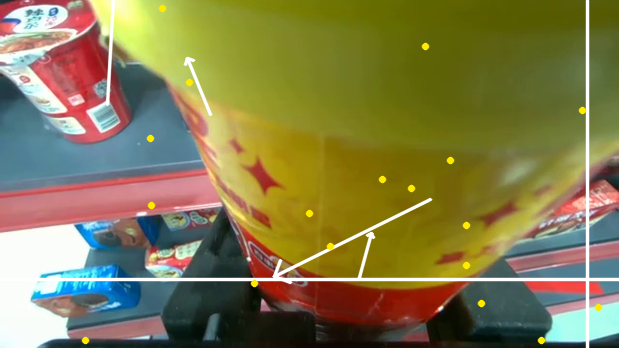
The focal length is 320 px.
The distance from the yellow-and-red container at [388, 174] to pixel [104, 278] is 66.4 cm.
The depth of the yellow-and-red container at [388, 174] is 3.8 cm.
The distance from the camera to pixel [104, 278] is 55.8 cm.
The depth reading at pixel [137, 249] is 67.2 cm.
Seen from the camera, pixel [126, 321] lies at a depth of 61.4 cm.
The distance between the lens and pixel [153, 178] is 30.2 cm.
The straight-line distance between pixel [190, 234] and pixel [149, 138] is 40.4 cm.
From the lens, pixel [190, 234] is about 67.9 cm away.
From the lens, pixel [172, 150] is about 31.3 cm away.
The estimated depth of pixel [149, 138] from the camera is 32.1 cm.
